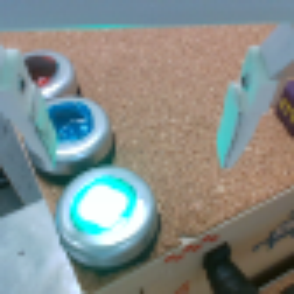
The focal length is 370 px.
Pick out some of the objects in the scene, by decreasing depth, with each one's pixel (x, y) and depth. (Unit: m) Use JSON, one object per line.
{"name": "round silver push light", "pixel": [50, 71], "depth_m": 0.357}
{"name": "black plastic handle", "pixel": [225, 278], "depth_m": 0.311}
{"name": "round silver push light", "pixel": [85, 138], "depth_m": 0.284}
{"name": "round silver push light", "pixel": [106, 218], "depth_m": 0.237}

